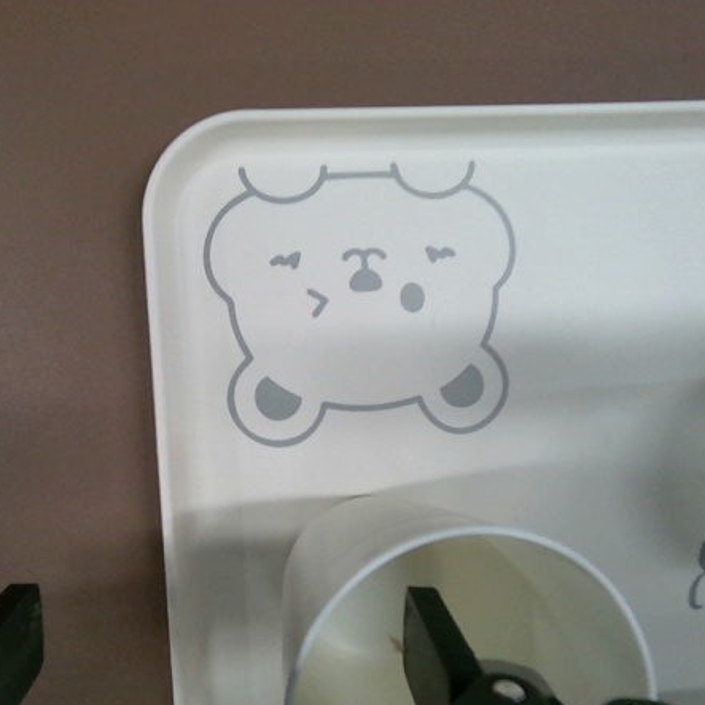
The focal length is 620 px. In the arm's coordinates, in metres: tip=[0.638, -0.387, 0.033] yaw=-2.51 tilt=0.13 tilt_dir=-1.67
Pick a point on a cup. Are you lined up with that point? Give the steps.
Cup: at (530, 603)
Spot straight below the gripper: (220, 580)
Error right in the image ≈ 0.092 m
Error up in the image ≈ -0.004 m
Image right, in the arm's axes = (cos(yaw), sin(yaw)) = (cos(-2.51), sin(-2.51)) = (-0.807, -0.590)
Image up, in the arm's axes = (-sin(yaw), cos(yaw)) = (0.590, -0.807)
Move = error right × image right + error up × image up = 0.092 × (-0.807, -0.590) + (-0.004) × (0.590, -0.807) = (-0.077, -0.051) m
New position = tip + move = (0.638, -0.387) + (-0.077, -0.051) = (0.561, -0.438) m
Length of the move = √((-0.077)² + (-0.051)²) = 0.092 m
Lined up (within 0.02 m)? 0.092 ≥ 0.02, so no
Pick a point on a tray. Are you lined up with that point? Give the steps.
Tray: at (487, 312)
Spot straight below the gripper: (220, 580)
Error right in the image ≈ 0.090 m
Error up in the image ≈ 0.086 m
Image right, in the arm's axes = (cos(yaw), sin(yaw)) = (cos(-2.51), sin(-2.51)) = (-0.807, -0.590)
Image up, in the arm's axes = (-sin(yaw), cos(yaw)) = (0.590, -0.807)
Move = error right × image right + error up × image up = 0.090 × (-0.807, -0.590) + 0.086 × (0.590, -0.807) = (-0.022, -0.123) m
New position = tip + move = (0.638, -0.387) + (-0.022, -0.123) = (0.616, -0.510) m
Length of the move = √((-0.022)² + (-0.123)²) = 0.125 m
Lined up (within 0.02 m)? 0.125 ≥ 0.02, so no
